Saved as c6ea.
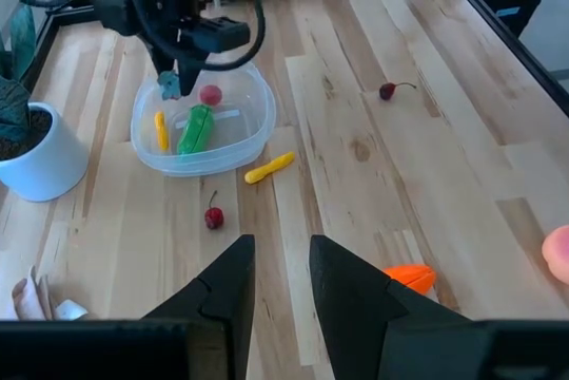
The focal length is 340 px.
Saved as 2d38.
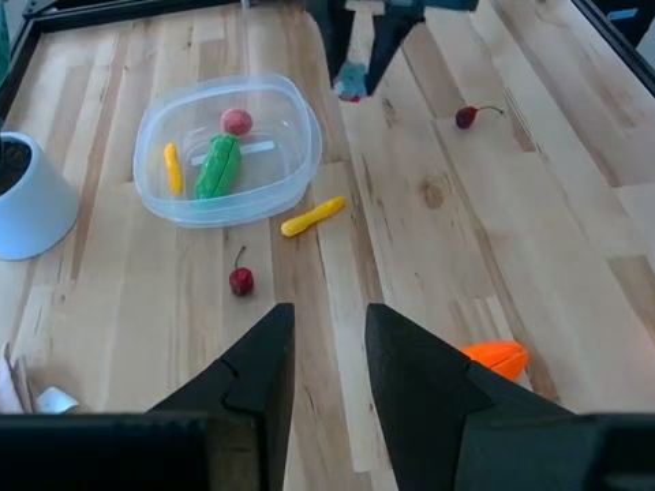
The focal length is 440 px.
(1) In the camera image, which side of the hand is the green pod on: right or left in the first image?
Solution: left
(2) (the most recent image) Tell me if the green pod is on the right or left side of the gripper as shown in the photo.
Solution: left
